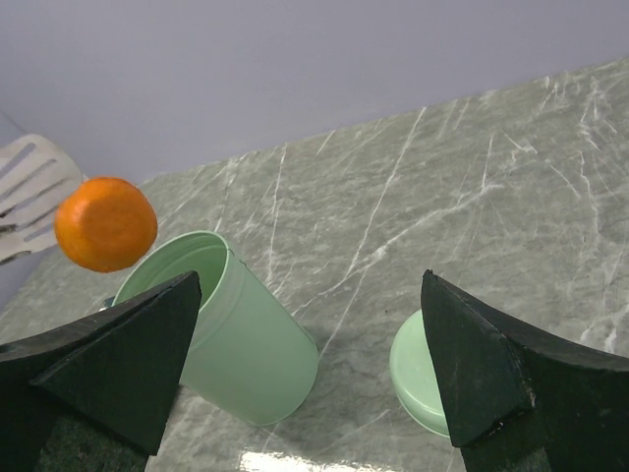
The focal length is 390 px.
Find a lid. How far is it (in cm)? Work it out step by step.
Location: (414, 378)
Endpoints: (402, 326), (425, 427)
Size in pixels = √((425 - 402)² + (427 - 326)²) = 104 px
Physical size ≈ 7.9 cm
Depth = focal length × physical size / size in pixels = 390 × 7.9 / 104 = 29.6 cm
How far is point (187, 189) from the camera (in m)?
0.73
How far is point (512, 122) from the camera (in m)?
0.48
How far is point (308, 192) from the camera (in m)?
0.56
